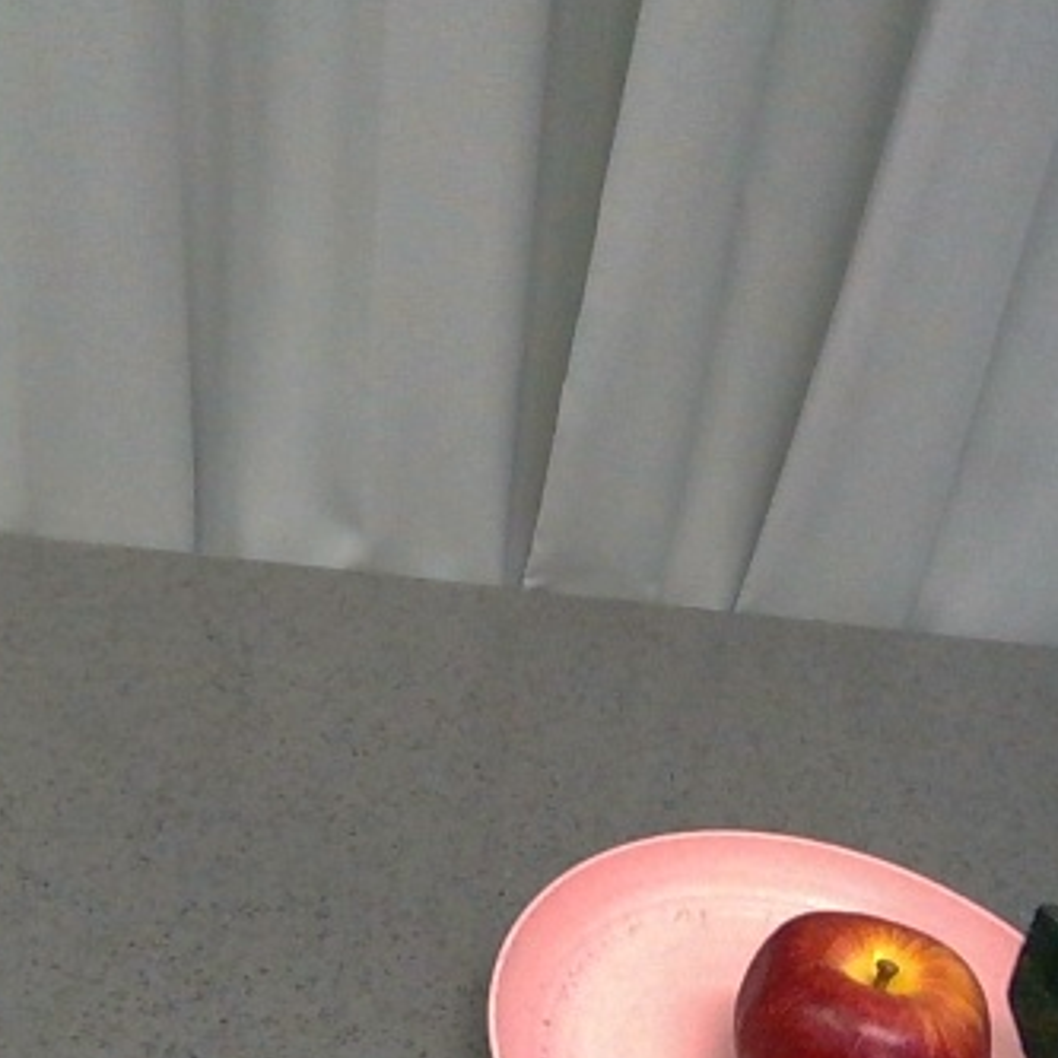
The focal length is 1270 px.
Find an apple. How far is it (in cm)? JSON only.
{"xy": [862, 1040], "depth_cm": 38.1}
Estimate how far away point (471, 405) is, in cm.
70.5
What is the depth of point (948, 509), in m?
0.713
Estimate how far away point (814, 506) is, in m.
0.707
